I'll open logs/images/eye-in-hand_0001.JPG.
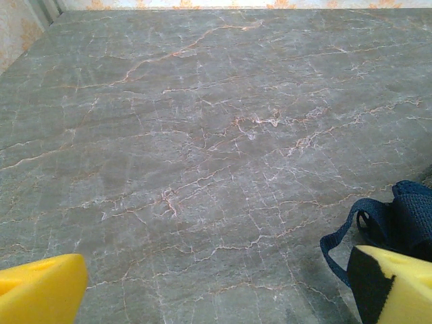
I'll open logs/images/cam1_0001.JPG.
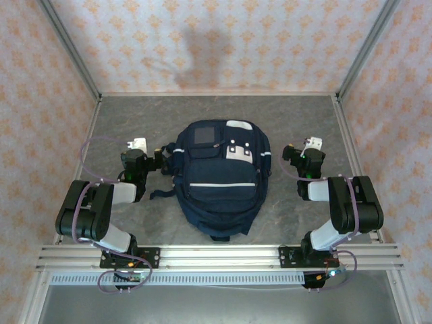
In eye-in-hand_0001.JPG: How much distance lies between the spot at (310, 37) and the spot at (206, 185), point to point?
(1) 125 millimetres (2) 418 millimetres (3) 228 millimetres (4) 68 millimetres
3
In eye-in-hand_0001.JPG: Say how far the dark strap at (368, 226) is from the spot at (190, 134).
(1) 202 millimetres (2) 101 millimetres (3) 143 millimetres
3
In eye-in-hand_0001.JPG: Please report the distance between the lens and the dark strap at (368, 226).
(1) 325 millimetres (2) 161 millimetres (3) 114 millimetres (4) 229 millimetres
2
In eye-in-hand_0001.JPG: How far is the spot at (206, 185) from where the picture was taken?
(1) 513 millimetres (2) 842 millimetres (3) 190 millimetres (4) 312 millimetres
3
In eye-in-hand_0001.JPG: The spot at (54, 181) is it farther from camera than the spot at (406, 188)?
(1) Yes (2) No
1
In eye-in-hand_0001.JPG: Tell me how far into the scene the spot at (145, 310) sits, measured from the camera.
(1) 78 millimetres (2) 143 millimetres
2
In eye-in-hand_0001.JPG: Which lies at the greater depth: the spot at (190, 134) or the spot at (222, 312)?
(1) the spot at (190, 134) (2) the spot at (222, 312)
1
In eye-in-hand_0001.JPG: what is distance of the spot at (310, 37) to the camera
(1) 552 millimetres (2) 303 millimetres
2
